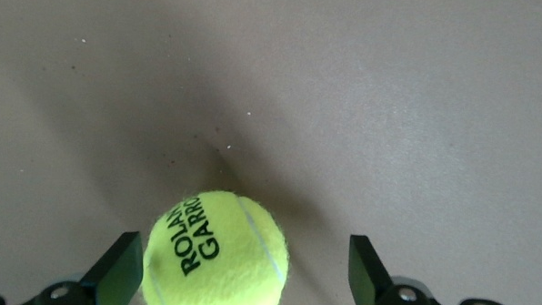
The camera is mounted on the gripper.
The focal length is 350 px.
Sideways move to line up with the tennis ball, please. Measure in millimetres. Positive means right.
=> -11
